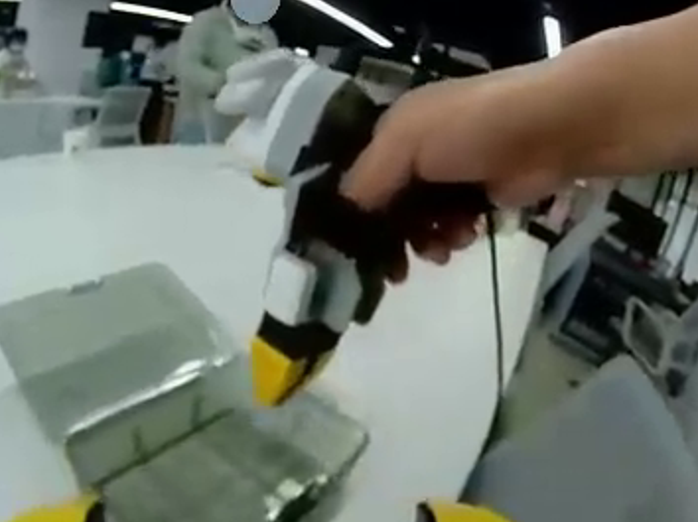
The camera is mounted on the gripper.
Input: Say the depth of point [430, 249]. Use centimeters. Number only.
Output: 23.6
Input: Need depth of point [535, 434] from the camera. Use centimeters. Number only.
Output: 32.4
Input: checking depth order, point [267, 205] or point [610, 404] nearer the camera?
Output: point [610, 404]
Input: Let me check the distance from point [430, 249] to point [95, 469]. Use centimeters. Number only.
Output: 24.2
